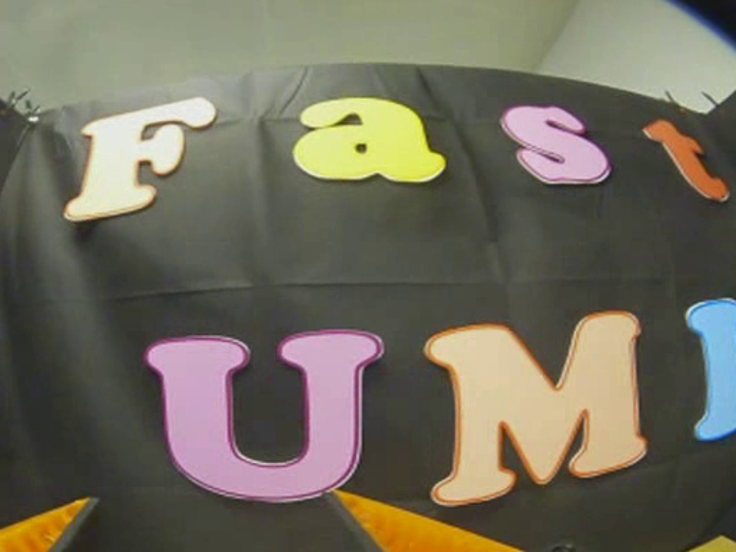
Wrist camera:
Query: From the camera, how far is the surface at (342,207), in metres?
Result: Roughly 0.647 m
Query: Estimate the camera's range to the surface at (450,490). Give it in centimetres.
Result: Roughly 51.0 cm
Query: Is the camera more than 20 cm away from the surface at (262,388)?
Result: Yep
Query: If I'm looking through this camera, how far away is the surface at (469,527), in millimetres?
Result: Roughly 501 mm
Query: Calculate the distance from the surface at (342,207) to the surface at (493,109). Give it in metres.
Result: Roughly 0.383 m
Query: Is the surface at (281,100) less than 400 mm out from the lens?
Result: Nope
